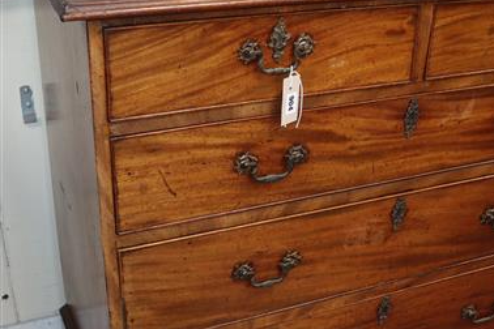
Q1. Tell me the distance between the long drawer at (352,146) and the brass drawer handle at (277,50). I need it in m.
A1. 0.25

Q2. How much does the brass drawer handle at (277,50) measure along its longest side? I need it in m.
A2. 0.12

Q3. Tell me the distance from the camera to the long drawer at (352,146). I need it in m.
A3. 2.06

